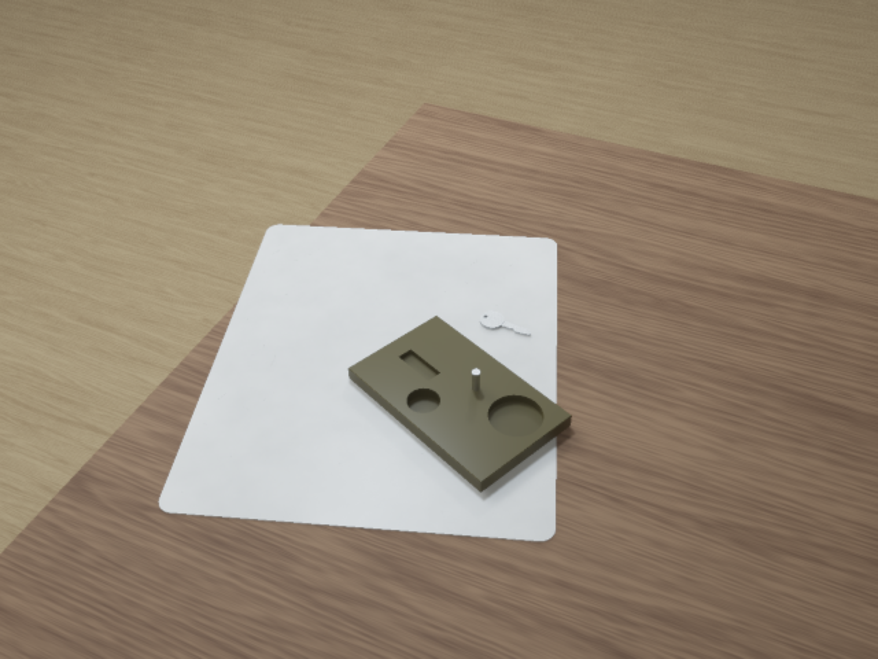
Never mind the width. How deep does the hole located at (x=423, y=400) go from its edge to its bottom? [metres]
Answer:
0.010 meters
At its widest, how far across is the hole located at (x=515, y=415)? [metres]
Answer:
0.046 meters
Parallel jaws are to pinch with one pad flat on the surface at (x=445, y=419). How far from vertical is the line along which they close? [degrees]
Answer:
0°
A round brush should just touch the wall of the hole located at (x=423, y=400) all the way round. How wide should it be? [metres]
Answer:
0.028 meters
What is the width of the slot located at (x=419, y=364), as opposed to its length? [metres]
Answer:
0.014 meters
